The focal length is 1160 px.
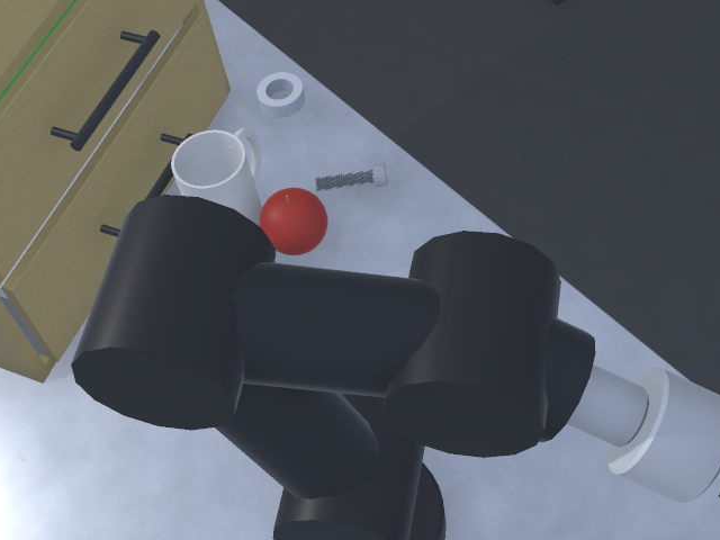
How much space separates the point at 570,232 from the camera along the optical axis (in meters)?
2.229

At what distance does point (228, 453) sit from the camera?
1077mm

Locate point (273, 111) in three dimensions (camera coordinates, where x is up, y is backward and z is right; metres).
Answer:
(0.177, -1.301, -0.097)

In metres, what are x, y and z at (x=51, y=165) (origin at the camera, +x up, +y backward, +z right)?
(0.093, -1.037, -0.277)

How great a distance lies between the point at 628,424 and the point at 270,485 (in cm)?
38.9

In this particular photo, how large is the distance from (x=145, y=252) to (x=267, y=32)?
1.987 m

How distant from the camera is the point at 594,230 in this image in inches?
87.62

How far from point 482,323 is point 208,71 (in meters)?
0.625

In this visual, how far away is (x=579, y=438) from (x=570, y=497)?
0.058 m

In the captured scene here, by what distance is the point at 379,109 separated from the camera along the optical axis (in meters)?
2.465

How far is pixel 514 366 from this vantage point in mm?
729

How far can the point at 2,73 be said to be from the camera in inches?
37.75

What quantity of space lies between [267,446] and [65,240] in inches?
14.95

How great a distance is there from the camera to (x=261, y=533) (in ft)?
3.374

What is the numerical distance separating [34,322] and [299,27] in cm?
167.6

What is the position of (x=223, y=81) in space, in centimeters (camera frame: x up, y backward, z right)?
(21.1, -129.4, -15.3)

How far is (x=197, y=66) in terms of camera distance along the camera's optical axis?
123.2 cm

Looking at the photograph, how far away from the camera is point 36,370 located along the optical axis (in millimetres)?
1127
